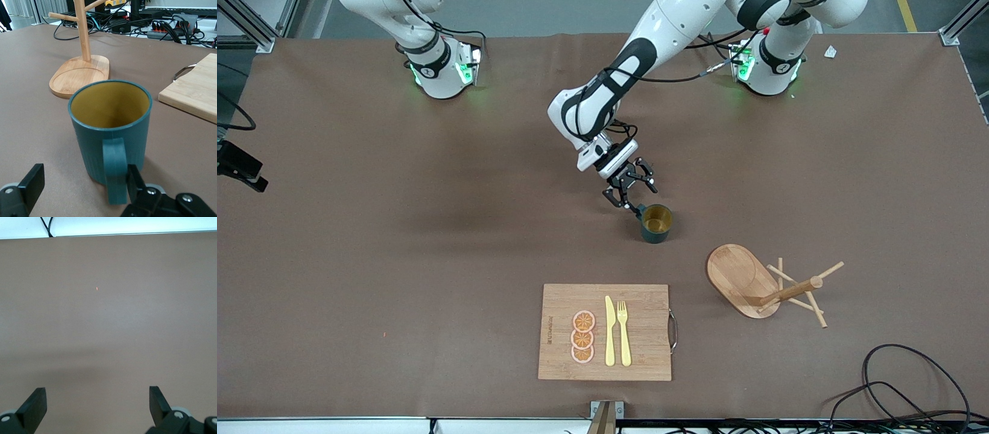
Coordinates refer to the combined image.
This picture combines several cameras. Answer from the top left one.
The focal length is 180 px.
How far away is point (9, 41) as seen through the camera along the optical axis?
794mm

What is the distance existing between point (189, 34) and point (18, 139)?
2.060 feet

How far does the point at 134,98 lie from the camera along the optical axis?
0.687 ft

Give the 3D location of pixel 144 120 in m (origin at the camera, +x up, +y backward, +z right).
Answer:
(-0.010, -0.152, 0.030)

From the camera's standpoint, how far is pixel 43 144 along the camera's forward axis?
10.43 inches

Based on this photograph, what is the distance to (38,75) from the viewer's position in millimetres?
463

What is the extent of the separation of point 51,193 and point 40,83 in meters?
0.30

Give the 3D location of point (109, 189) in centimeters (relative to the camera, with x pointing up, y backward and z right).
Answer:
(-7.1, -15.3, 0.0)

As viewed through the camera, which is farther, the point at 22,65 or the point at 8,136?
the point at 22,65

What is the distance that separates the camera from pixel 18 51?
650 mm

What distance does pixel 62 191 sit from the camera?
0.664 feet

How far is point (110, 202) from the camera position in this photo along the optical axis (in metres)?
0.17

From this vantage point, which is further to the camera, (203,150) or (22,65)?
(22,65)

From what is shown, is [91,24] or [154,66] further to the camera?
[91,24]

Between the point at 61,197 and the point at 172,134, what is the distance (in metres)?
0.17

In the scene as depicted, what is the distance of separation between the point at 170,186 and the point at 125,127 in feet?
0.36

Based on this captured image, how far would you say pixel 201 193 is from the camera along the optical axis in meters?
0.20
